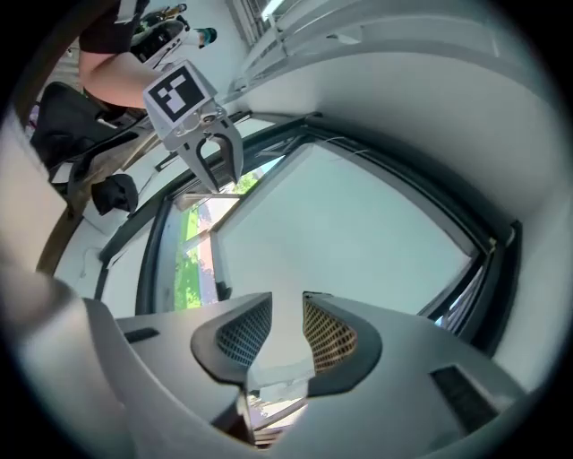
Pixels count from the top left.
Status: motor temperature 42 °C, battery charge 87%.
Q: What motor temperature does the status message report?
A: The motor temperature is 42 °C.
Q: Depth of the point at x=346, y=263 from the viewer? Round it.
A: About 0.35 m.
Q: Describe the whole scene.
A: A fisheye view looks past a gripper's two textured jaws towards a dark-framed window with a large pale panel across it. At the upper left, a person's arm is near a second gripper that carries a black and white square marker. The surrounding walls are white, and some greenery shows through the glass.
Q: How much distance separates the camera from the point at x=166, y=205? Round it.
A: About 0.48 m.
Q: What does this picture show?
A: It shows a wide-angle view from a gripper in a white-walled room, with a dark-framed window ahead and another gripper beside a person's arm.
Q: depth of the point at x=358, y=224
Round it.
A: About 0.38 m.
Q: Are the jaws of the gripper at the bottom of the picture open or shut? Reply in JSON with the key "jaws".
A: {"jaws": "open"}
